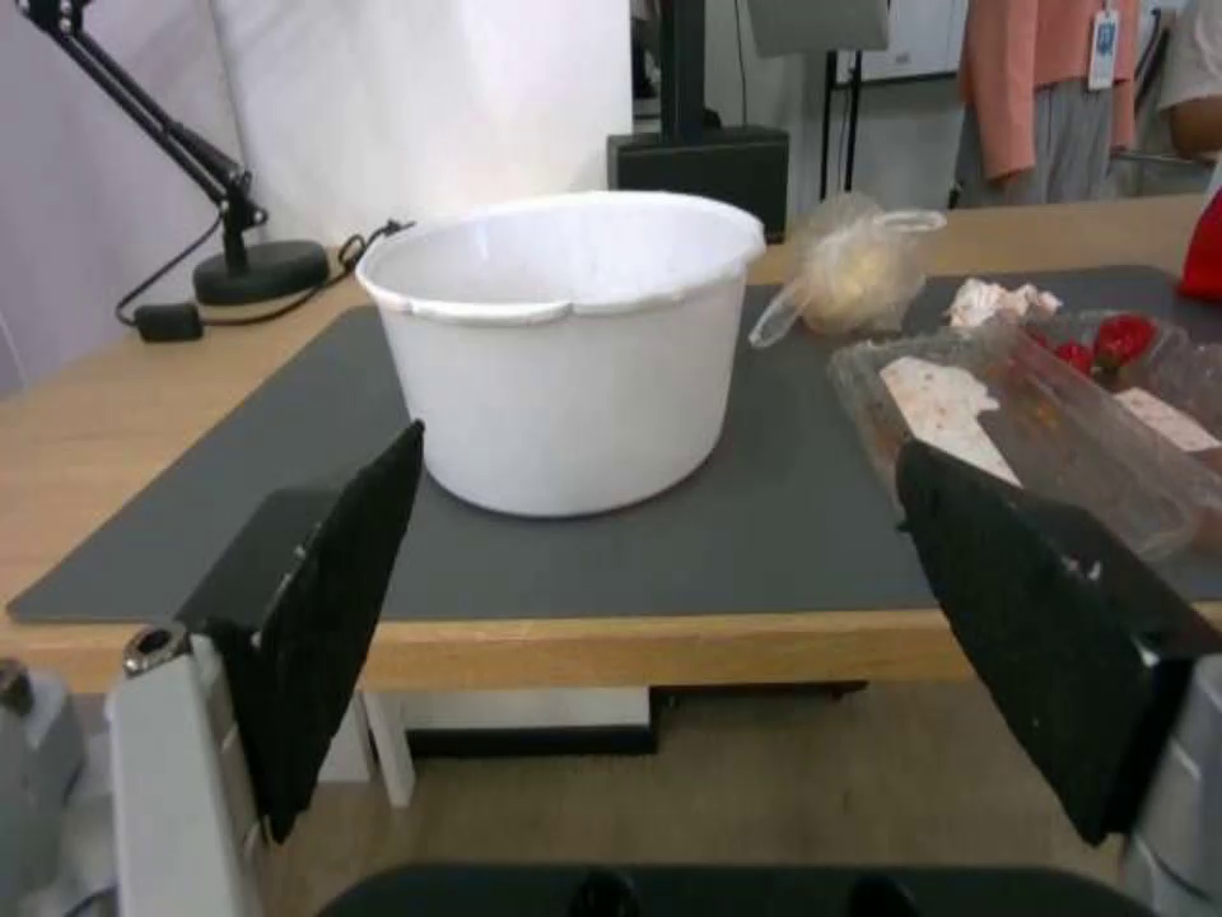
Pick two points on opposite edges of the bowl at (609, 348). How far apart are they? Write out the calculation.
Physical size ≈ 18.2 cm
Opposite edges: (399, 382), (739, 328)
Size in the image = √((739 − 399)² + (382 − 328)²) = 344 px
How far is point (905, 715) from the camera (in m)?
1.279
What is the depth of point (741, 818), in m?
1.138
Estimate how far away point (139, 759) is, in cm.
6.3
